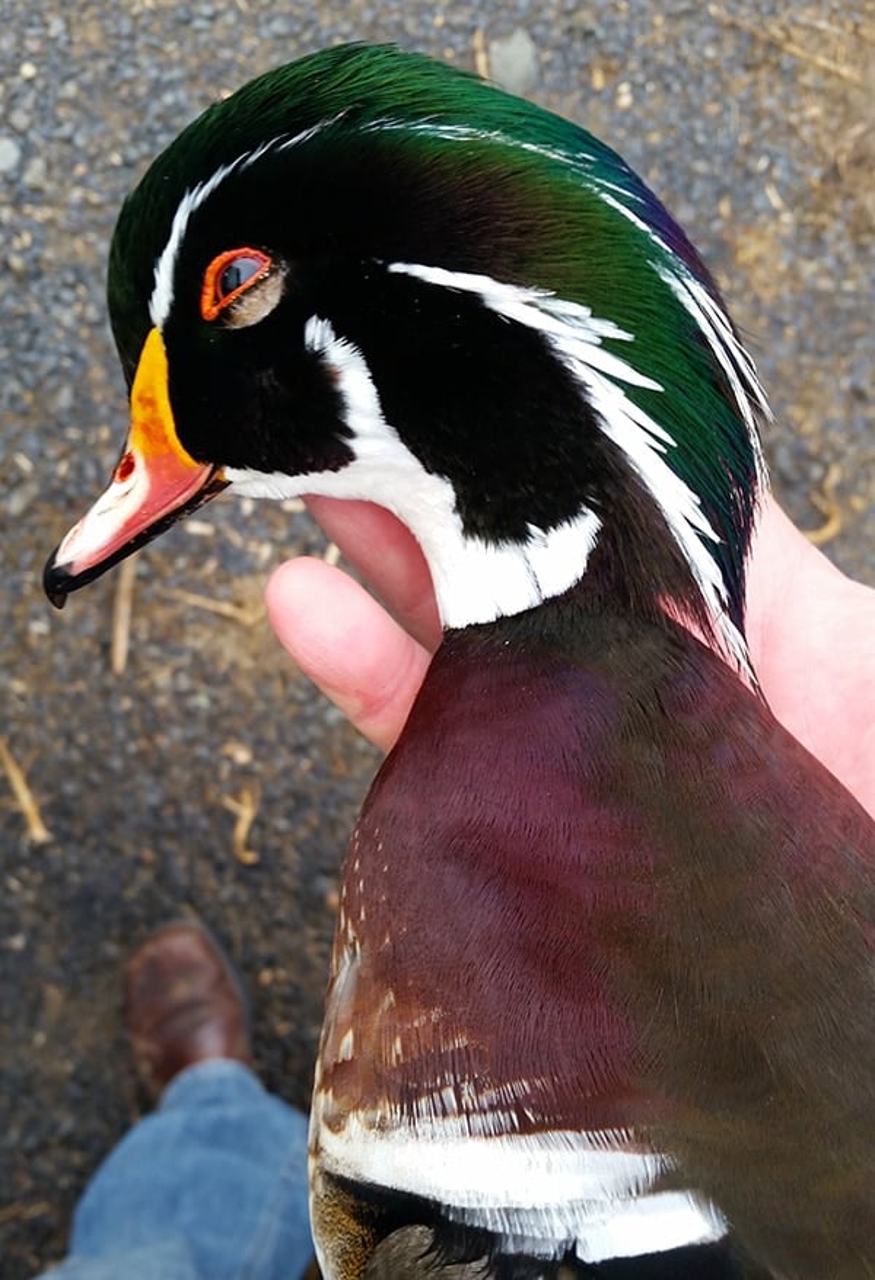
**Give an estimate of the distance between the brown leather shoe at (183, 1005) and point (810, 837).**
around 73.8 centimeters

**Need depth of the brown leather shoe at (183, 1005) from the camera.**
around 154.9 centimeters

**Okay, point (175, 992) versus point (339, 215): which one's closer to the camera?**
point (339, 215)

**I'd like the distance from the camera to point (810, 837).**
around 96.0 centimeters

